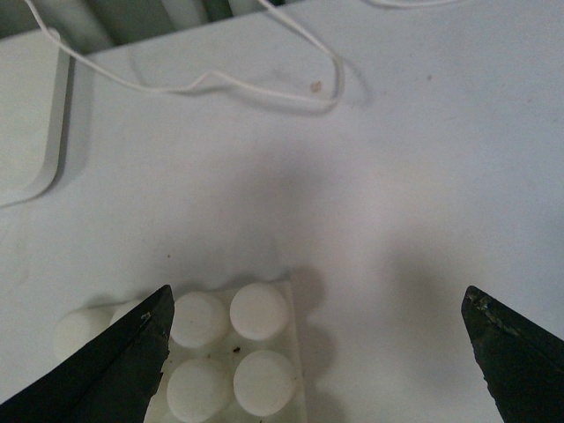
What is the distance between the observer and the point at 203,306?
0.166 metres

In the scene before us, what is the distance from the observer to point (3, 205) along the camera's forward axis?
241mm

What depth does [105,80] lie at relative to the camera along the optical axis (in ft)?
0.920

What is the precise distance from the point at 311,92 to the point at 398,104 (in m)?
0.058

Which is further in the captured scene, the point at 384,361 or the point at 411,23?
the point at 411,23

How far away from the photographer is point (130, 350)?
7.6 cm

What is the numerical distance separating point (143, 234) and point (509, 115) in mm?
231

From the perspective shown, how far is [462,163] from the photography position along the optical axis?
0.649 feet

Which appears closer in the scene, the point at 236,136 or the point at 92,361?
the point at 92,361

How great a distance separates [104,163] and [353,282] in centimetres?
18.8

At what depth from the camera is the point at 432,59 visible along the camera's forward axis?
23.1 cm

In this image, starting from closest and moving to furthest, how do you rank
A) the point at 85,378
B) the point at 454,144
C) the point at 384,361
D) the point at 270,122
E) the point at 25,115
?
the point at 85,378 < the point at 384,361 < the point at 454,144 < the point at 270,122 < the point at 25,115

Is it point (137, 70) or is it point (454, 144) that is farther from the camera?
point (137, 70)

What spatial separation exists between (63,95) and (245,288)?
223mm

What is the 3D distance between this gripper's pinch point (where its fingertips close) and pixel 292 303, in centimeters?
8.5

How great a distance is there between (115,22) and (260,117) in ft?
0.673

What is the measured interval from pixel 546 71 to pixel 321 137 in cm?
14.3

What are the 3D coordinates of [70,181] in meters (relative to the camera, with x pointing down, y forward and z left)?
(-0.024, 0.244, 0.148)

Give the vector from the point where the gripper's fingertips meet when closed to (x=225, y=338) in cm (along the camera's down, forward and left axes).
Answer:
(3.7, 6.8, 3.5)

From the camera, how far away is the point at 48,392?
0.201 feet

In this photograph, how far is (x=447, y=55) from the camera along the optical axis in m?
0.230

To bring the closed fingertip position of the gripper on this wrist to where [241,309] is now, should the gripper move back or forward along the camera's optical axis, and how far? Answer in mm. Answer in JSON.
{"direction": "forward", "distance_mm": 62}

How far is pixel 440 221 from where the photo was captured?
187mm

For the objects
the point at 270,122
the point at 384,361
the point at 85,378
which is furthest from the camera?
the point at 270,122

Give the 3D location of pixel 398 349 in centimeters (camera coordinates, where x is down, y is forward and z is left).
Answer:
(6.3, 16.5, -5.5)

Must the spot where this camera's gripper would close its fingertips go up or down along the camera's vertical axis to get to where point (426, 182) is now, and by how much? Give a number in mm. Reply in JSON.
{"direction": "up", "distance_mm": 41}

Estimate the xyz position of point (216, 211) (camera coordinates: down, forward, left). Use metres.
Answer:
(-0.002, 0.213, 0.040)
